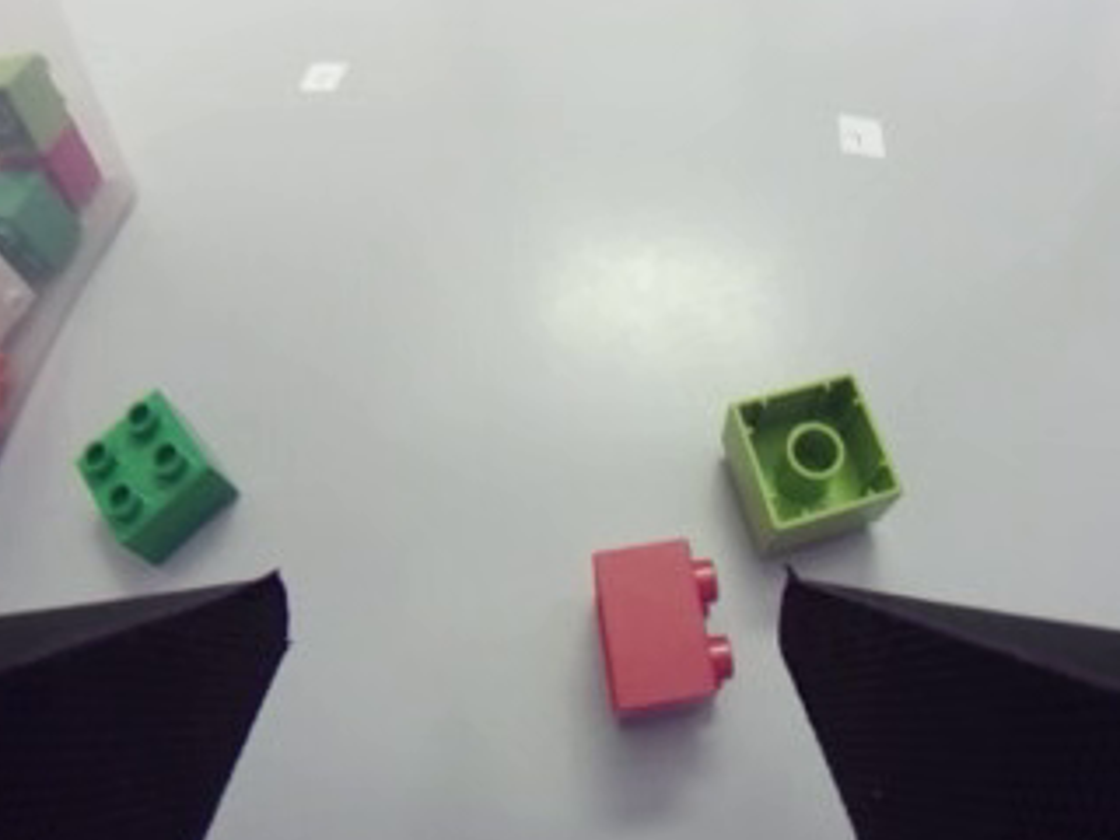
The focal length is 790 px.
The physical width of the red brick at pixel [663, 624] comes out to 2.1 cm.
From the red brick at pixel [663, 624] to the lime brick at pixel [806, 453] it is 6.0 cm.
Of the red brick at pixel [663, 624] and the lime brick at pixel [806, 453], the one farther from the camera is the lime brick.
